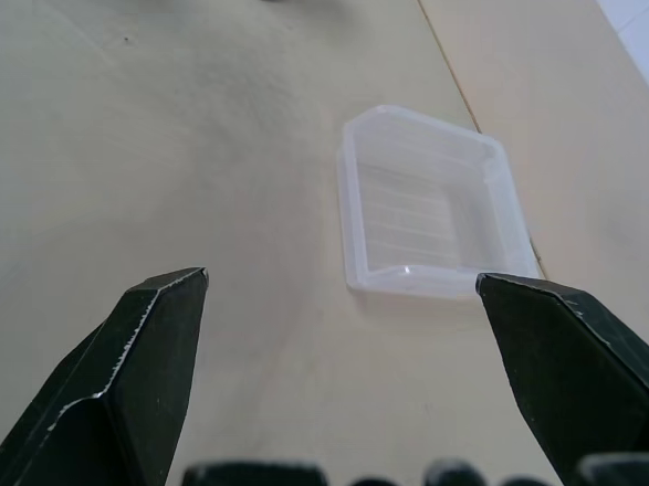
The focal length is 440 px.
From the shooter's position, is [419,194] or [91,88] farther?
[419,194]

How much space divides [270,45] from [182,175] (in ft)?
0.400

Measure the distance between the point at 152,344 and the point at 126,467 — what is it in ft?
0.059

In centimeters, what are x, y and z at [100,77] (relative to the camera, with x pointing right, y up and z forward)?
(-11.3, 8.3, 21.3)

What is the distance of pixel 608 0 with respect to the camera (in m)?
0.631

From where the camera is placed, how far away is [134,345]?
2.51 inches

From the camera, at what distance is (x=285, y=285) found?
0.710 ft

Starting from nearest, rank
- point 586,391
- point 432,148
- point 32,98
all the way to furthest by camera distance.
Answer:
point 586,391 → point 32,98 → point 432,148

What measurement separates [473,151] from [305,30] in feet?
0.474

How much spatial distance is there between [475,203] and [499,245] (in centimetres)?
3.4

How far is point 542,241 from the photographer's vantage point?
339 millimetres

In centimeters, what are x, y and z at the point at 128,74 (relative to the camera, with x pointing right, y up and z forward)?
(-10.2, 8.8, 22.2)

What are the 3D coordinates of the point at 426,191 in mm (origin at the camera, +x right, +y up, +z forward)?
(68, 35, 294)

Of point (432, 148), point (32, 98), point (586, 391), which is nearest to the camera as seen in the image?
point (586, 391)

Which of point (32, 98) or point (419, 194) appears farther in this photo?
point (419, 194)

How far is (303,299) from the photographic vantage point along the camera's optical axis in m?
0.217

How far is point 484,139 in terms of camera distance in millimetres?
286

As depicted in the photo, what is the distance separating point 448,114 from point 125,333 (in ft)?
1.102

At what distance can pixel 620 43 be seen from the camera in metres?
0.644

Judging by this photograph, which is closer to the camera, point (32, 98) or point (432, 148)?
point (32, 98)

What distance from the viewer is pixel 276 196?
23.6cm

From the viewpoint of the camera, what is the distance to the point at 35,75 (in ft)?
0.645

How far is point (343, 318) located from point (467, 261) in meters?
0.105
